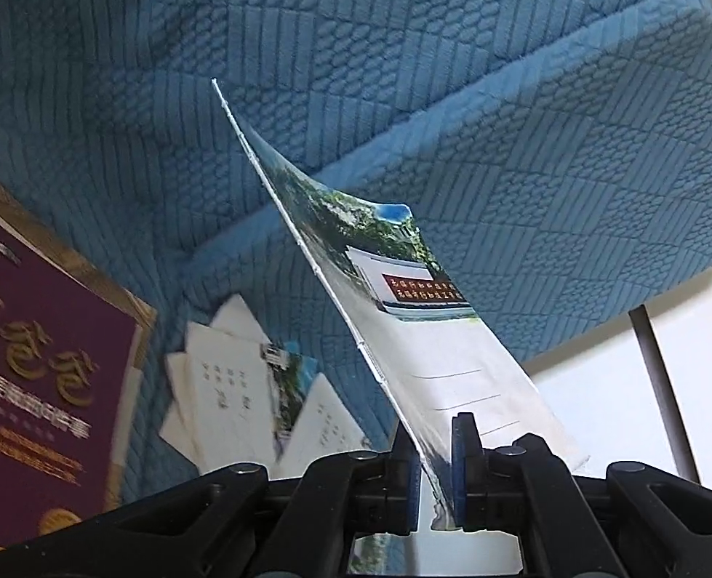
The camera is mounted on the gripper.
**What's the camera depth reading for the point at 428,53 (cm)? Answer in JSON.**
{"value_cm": 37.5}

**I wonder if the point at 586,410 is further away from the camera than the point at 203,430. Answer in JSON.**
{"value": true}

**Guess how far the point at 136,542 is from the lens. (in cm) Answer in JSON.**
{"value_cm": 6.8}

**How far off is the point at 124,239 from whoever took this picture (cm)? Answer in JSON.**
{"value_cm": 41.4}

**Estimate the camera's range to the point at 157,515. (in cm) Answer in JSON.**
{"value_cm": 8.0}

